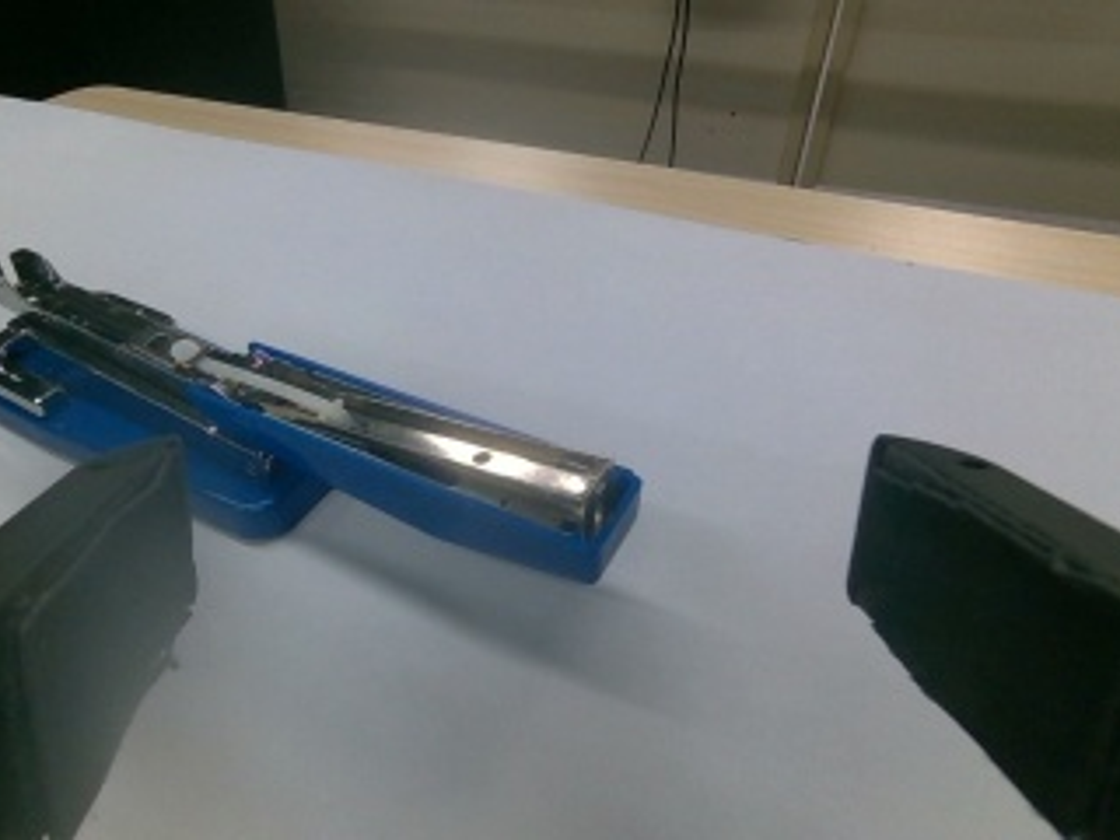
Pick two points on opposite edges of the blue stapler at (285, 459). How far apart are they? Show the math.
Actual size ≈ 4.7 cm
Endpoints: (257, 538), (320, 364)
Size in pixels = √((320 − 257)² + (538 − 364)²) = 185 px
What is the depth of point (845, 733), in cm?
14.8
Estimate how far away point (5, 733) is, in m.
0.060
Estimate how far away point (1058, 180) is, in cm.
115.8
